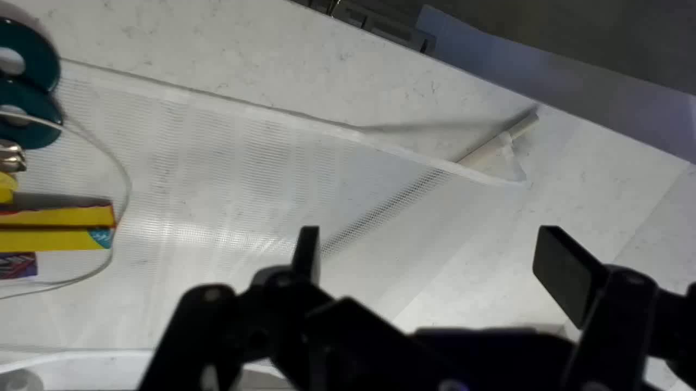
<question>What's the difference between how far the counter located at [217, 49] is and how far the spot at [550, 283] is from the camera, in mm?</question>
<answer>154 millimetres</answer>
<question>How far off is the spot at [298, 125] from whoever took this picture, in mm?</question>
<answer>352 millimetres</answer>
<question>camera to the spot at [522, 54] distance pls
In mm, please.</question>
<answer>901 millimetres</answer>
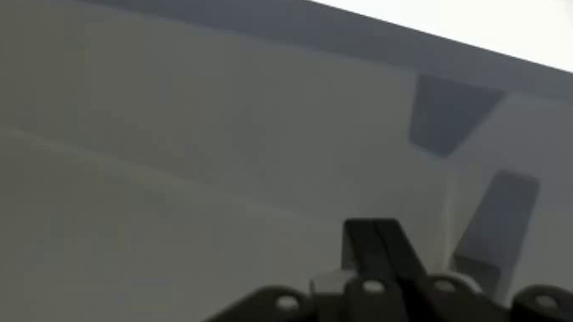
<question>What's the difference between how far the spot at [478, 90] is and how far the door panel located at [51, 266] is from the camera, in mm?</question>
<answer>57 millimetres</answer>
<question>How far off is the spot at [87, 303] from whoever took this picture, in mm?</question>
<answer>344 millimetres</answer>
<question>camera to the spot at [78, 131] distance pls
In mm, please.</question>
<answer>337 millimetres</answer>
